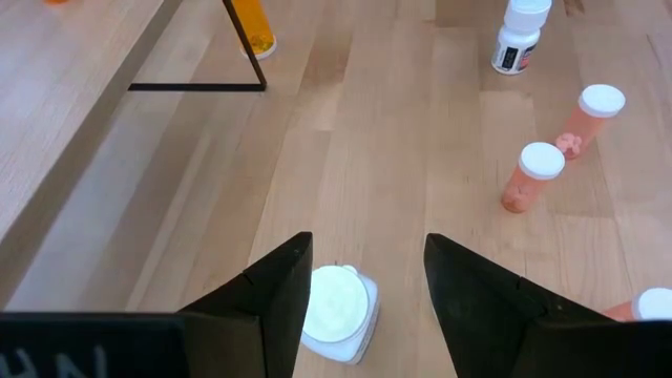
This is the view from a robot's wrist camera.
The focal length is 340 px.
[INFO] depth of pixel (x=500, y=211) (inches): 11.1
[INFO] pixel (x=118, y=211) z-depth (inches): 13.2
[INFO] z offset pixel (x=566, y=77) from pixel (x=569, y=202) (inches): 2.9
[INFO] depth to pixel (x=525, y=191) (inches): 9.9
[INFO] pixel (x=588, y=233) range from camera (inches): 10.4
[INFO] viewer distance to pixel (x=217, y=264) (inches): 11.5
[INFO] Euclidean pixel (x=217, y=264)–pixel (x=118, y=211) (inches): 5.2
